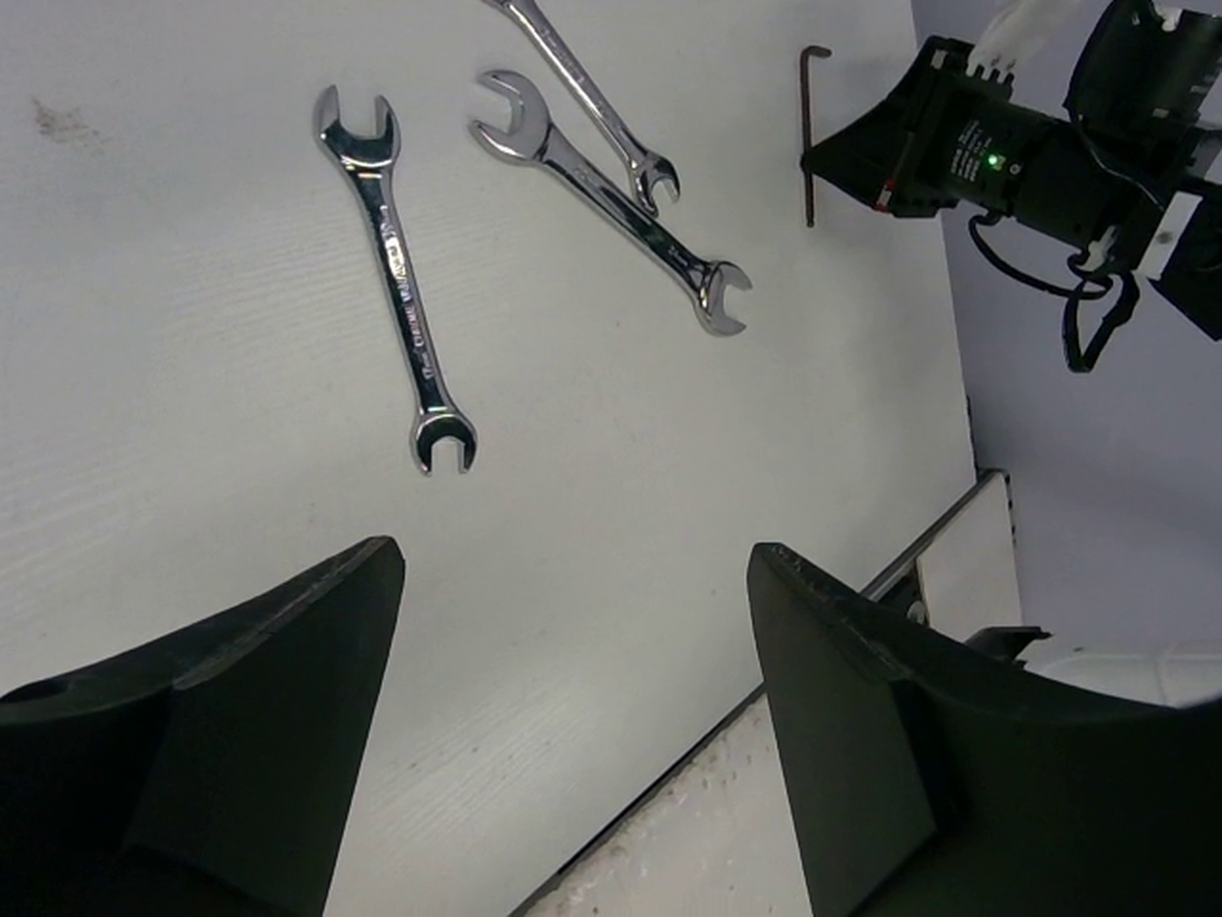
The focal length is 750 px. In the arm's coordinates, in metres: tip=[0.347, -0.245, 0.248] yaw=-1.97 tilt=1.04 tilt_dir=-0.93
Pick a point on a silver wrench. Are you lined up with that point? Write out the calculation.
Silver wrench: pixel (531, 142)
Spot straight below the gripper: (253, 489)
Offset right in the image ≈ 0.132 m
Offset up in the image ≈ 0.173 m
Image right, in the arm's axes = (cos(yaw), sin(yaw)) = (cos(-1.97), sin(-1.97)) = (-0.389, -0.921)
Image up, in the arm's axes = (-sin(yaw), cos(yaw)) = (0.921, -0.389)
Move = offset right × image right + offset up × image up = 0.132 × (-0.389, -0.921) + 0.173 × (0.921, -0.389) = (0.108, -0.189) m
Target = tip + move = (0.347, -0.245) + (0.108, -0.189) = (0.455, -0.434) m
Distance to move = √(0.108² + (-0.189)²) = 0.218 m
Lined up (within 0.02 m)? 0.218 ≥ 0.02, so no
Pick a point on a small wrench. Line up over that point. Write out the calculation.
Small wrench: pixel (367, 157)
Spot straight below the gripper: (253, 489)
Offset right in the image ≈ 0.048 m
Offset up in the image ≈ 0.147 m
Image right, in the arm's axes = (cos(yaw), sin(yaw)) = (cos(-1.97), sin(-1.97)) = (-0.389, -0.921)
Image up, in the arm's axes = (-sin(yaw), cos(yaw)) = (0.921, -0.389)
Move = offset right × image right + offset up × image up = 0.048 × (-0.389, -0.921) + 0.147 × (0.921, -0.389) = (0.117, -0.101) m
Target = tip + move = (0.347, -0.245) + (0.117, -0.101) = (0.464, -0.346) m
Distance to move = √(0.117² + (-0.101)²) = 0.155 m
Lined up before the move (within 0.02 m)? 0.155 ≥ 0.02, so no
